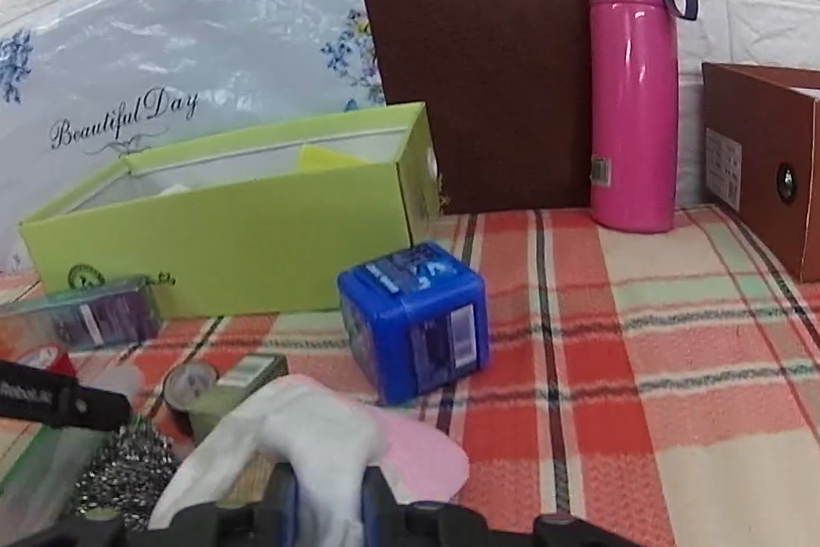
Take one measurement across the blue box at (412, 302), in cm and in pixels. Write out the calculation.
Physical size ≈ 6.9 cm
Opposite edges: (394, 252), (443, 384)
Apparent size = √((443 − 394)² + (384 − 252)²) = 141 px
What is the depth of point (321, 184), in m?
0.316
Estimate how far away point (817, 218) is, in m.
0.245
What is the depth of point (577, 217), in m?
0.400
